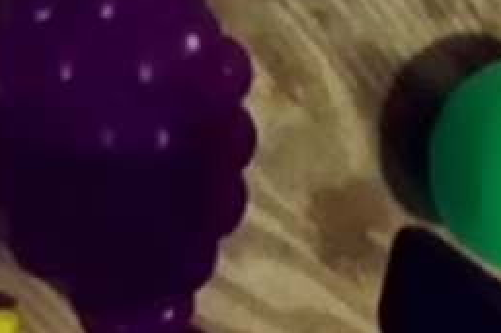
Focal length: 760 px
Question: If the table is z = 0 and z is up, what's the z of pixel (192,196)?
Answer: Roughly 4.7 cm.

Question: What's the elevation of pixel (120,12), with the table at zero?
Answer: Roughly 5.1 cm.

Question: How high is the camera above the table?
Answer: Roughly 21.5 cm.

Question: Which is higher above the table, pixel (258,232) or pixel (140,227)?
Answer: Pixel (140,227).

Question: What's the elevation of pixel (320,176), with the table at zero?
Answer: Roughly 0.0 cm.

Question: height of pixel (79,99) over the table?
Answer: Roughly 5.3 cm.

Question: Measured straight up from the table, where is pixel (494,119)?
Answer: Roughly 4.2 cm.

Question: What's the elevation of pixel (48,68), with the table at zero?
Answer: Roughly 5.2 cm.

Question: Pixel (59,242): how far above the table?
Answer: Roughly 4.4 cm.

